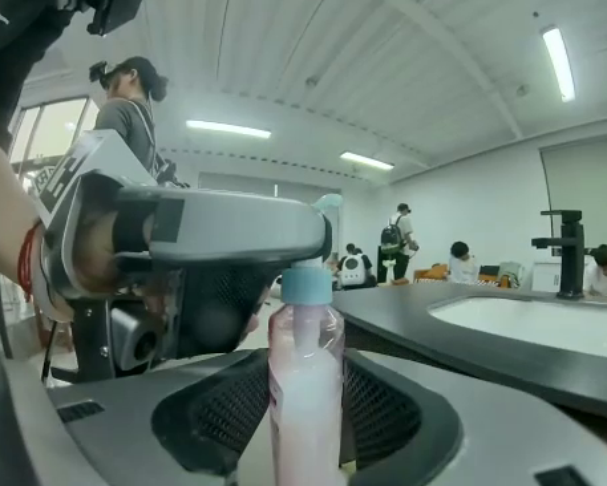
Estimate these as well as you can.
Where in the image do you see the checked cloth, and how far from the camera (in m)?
no checked cloth visible
how much behind the spot at (428,171) is the spot at (377,186)
(Unit: m) Digits only.
1.33
is the light-blue cap closer than 0.04 meters to the camera
no
Please verify whether the lens is less than 2 meters from the spot at (438,162).
no
